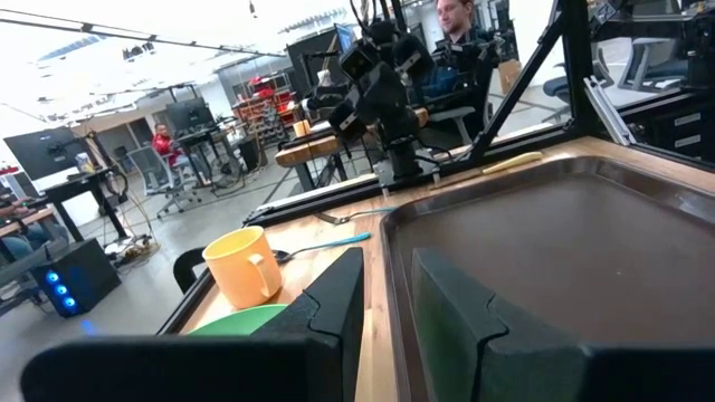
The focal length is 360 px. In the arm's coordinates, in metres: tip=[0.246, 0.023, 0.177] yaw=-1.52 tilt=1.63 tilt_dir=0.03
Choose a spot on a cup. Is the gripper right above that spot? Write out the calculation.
Cup: pixel (239, 257)
Where the gripper would land: below the image
Offset right in the image ≈ -0.207 m
Offset up in the image ≈ 0.331 m
Image right, in the arm's axes = (cos(yaw), sin(yaw)) = (cos(-1.52), sin(-1.52)) = (0.051, -0.999)
Image up, in the arm's axes = (-sin(yaw), cos(yaw)) = (0.999, 0.051)
Move = offset right × image right + offset up × image up = -0.207 × (0.051, -0.999) + 0.331 × (0.999, 0.051) = (0.320, 0.224) m
Goal = tip + move = (0.246, 0.023) + (0.320, 0.224) = (0.566, 0.247) m
Length of the move = √(0.320² + 0.224²) = 0.391 m
Lined up (within 0.02 m)? 0.391 ≥ 0.02, so no
